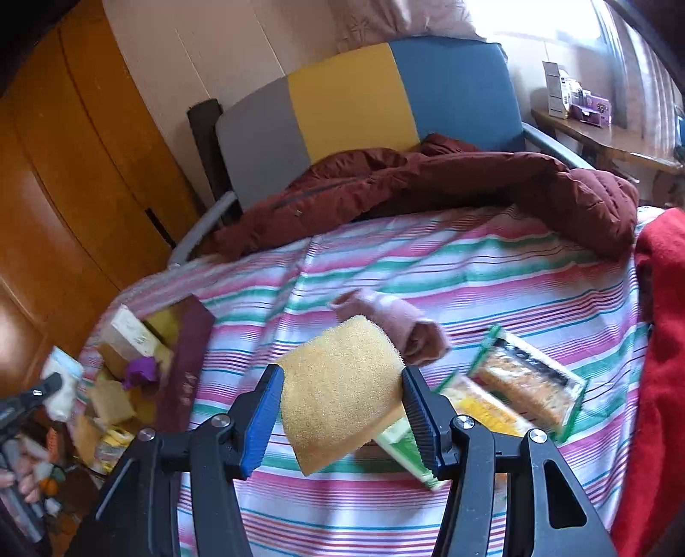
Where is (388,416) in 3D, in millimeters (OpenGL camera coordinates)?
(22, -54, -114)

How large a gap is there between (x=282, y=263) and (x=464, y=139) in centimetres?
69.3

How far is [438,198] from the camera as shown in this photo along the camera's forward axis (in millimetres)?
345

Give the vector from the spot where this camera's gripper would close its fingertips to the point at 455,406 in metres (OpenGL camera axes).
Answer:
(0.080, -0.039, -0.037)

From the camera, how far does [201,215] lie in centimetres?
134.6

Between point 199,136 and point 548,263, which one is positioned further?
point 199,136

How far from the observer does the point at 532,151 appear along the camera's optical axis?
1.860 feet

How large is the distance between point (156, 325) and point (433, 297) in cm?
42.4

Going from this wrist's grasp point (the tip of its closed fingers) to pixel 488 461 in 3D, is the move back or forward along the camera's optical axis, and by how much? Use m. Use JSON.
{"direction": "back", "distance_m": 0.076}

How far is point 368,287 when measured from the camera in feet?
0.983

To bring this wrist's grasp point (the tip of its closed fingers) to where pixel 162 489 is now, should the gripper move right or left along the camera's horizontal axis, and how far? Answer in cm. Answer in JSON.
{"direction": "left", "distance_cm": 5.1}

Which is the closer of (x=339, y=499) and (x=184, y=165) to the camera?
(x=339, y=499)

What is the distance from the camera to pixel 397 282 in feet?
0.941

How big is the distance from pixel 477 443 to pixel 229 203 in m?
1.115

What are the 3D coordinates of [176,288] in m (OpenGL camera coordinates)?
(-0.363, 0.027, -0.498)

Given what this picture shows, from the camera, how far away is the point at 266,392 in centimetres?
9.3

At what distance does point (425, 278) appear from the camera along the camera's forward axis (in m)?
0.278

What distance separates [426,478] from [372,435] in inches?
2.31

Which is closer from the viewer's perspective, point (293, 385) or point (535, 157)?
point (293, 385)

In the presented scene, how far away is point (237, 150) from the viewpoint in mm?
856

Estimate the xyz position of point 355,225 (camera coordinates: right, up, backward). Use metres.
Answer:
(0.022, 0.118, -0.399)

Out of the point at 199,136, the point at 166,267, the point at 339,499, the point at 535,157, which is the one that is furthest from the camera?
the point at 166,267

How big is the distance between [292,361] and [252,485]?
0.480ft

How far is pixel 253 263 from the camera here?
1.378 feet

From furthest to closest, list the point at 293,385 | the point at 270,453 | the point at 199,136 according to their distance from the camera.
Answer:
the point at 199,136, the point at 270,453, the point at 293,385

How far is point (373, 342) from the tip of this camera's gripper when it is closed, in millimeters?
22

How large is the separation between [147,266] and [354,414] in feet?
4.329
